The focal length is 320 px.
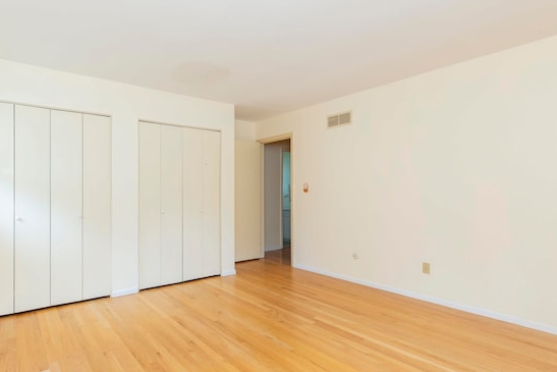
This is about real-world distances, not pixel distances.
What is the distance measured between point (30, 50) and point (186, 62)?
55.4 inches

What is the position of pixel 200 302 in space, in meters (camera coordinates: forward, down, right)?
(3.48, 1.30, -0.88)

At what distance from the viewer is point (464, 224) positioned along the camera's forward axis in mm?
3355

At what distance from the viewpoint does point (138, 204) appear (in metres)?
3.92

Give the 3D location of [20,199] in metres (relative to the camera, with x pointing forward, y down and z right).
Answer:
(3.11, 0.14, -2.63)

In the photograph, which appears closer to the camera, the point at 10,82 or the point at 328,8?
the point at 328,8

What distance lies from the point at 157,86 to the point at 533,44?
12.8ft

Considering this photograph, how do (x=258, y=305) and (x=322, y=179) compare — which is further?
(x=322, y=179)

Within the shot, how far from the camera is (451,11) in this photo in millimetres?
2447

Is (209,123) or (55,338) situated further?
(209,123)

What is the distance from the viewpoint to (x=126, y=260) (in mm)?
3764

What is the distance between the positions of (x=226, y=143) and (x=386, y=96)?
2.30m

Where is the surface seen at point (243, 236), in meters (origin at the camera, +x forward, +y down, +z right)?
(5.57, 0.91, -0.62)

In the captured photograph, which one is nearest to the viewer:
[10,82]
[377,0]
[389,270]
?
[377,0]

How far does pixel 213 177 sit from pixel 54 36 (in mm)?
2492

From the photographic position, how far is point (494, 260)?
315 cm

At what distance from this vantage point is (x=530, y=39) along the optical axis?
2.92m

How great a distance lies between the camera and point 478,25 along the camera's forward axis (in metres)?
2.67

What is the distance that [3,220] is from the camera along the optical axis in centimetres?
302

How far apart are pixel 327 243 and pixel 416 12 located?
3114 millimetres

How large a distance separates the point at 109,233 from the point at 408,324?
11.1 ft

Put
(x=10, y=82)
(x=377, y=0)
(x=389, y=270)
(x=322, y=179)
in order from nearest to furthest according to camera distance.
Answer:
(x=377, y=0)
(x=10, y=82)
(x=389, y=270)
(x=322, y=179)

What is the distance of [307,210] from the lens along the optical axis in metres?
5.03
